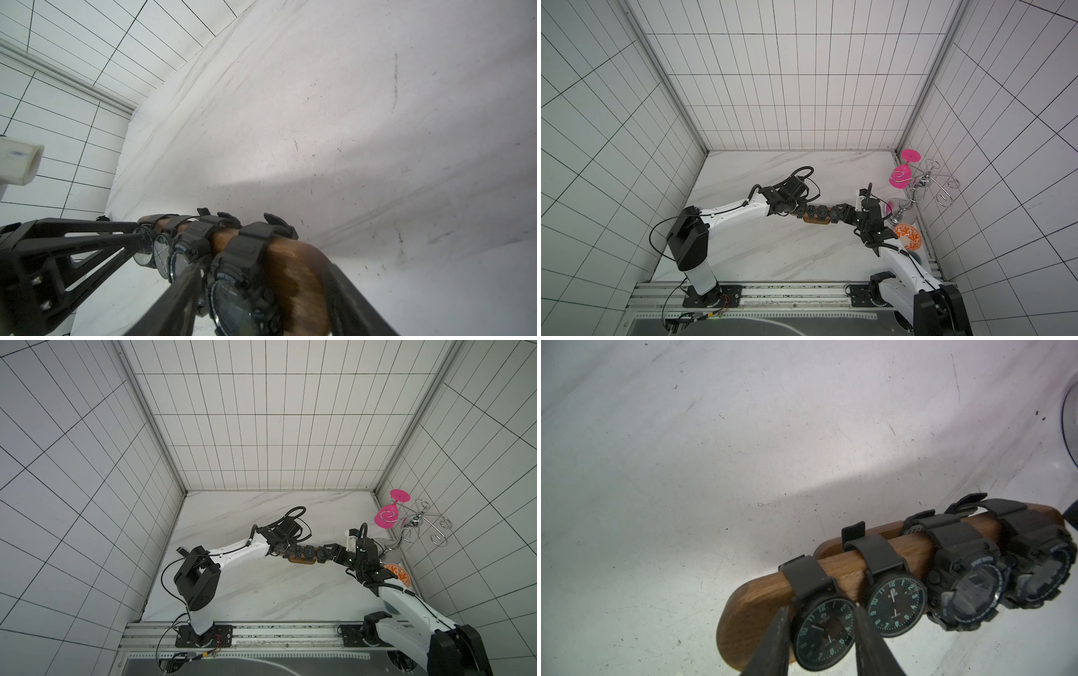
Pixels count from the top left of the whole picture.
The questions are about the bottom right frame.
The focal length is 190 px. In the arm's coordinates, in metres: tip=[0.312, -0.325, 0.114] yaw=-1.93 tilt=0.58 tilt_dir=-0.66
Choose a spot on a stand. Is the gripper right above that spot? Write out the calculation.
Stand: pixel (762, 596)
Where the gripper would land: (816, 615)
Gap right in the image ≈ -0.028 m
Gap up in the image ≈ 0.009 m
Image right, in the arm's axes = (cos(yaw), sin(yaw)) = (cos(-1.93), sin(-1.93)) = (-0.352, -0.936)
Image up, in the arm's axes = (-sin(yaw), cos(yaw)) = (0.936, -0.352)
Move = gap right × image right + gap up × image up = -0.028 × (-0.352, -0.936) + 0.009 × (0.936, -0.352) = (0.018, 0.023) m
Goal = tip + move = (0.312, -0.325) + (0.018, 0.023) = (0.330, -0.302) m
Length of the move = √(0.018² + 0.023²) = 0.029 m
Lined up (within 0.02 m)? 0.029 ≥ 0.02, so no
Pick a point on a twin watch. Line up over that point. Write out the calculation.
Twin watch: pixel (896, 607)
Where the gripper would land: (816, 615)
Gap right in the image ≈ 0.044 m
Gap up in the image ≈ 0.000 m
Image right, in the arm's axes = (cos(yaw), sin(yaw)) = (cos(-1.93), sin(-1.93)) = (-0.352, -0.936)
Image up, in the arm's axes = (-sin(yaw), cos(yaw)) = (0.936, -0.352)
Move = gap right × image right + gap up × image up = 0.044 × (-0.352, -0.936) + 0.000 × (0.936, -0.352) = (-0.015, -0.041) m
Goal = tip + move = (0.312, -0.325) + (-0.015, -0.041) = (0.297, -0.366) m
Length of the move = √((-0.015)² + (-0.041)²) = 0.044 m
Already lined up (within 0.02 m)? 0.044 ≥ 0.02, so no
